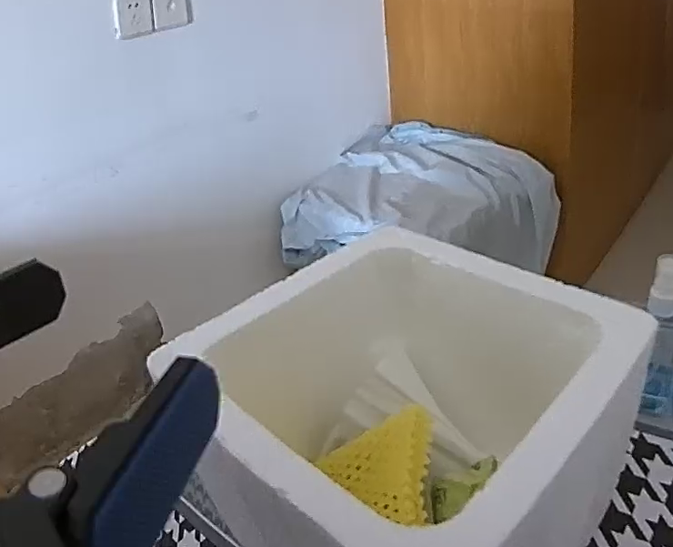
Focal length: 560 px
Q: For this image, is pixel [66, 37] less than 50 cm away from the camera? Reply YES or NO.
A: NO.
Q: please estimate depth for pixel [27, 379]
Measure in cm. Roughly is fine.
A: 106 cm.
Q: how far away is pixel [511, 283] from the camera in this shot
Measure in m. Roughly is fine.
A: 0.28 m.
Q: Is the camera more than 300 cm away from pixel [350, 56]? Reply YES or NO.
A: NO.
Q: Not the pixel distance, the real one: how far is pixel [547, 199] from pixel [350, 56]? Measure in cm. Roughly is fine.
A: 67 cm.
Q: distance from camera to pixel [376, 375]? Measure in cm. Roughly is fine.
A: 34 cm.
